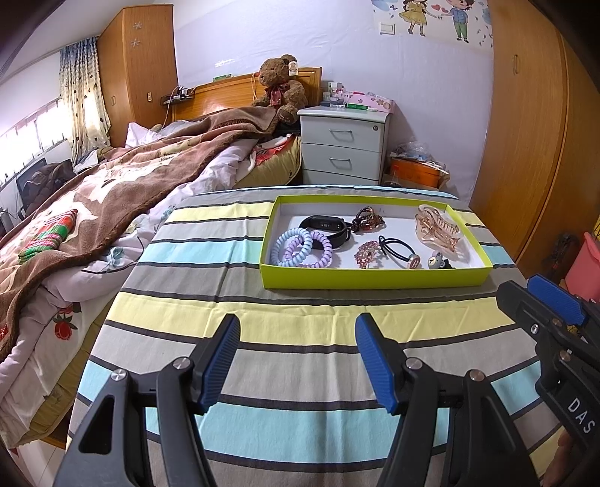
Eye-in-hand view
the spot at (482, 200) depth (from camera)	0.92 m
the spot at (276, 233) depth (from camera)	0.30 m
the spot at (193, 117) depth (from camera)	1.58 m
